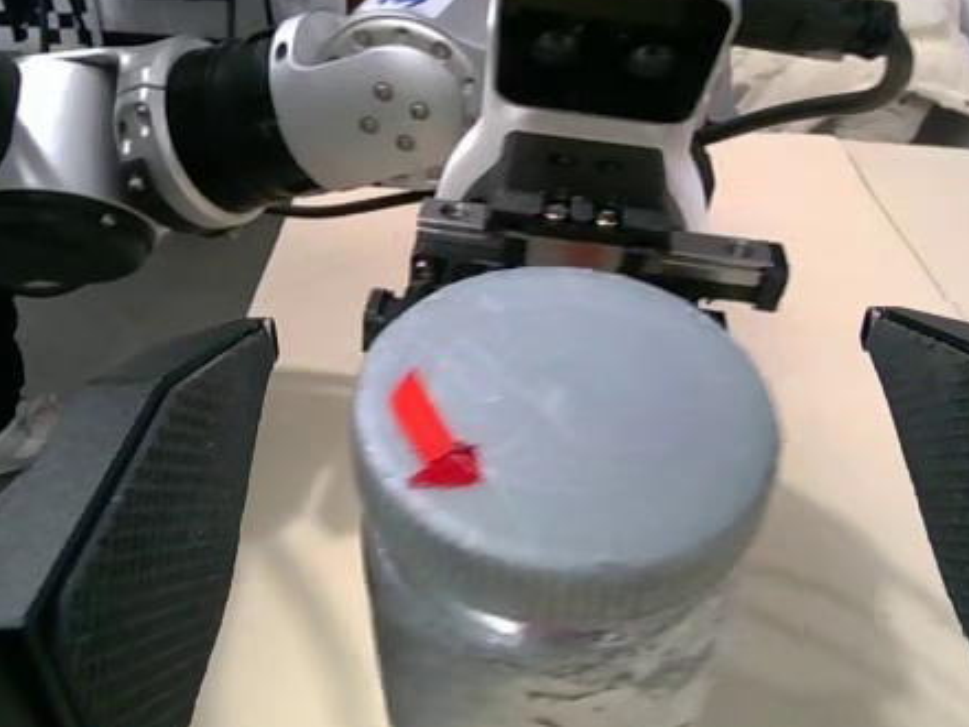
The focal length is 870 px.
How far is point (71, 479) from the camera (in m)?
0.065
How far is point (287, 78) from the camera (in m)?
0.258
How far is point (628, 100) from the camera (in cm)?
16.6
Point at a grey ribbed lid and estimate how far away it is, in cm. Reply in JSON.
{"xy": [617, 419], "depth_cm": 9.9}
